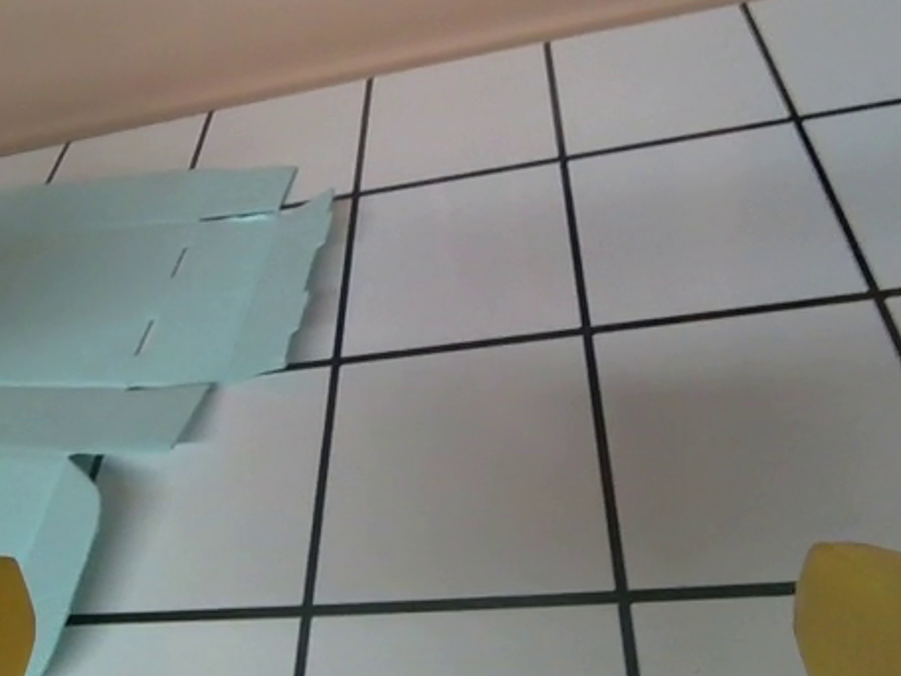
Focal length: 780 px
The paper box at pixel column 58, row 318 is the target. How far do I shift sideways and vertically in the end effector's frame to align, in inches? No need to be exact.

7 in left, 4 in down

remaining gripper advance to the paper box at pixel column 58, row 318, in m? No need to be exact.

0.27 m

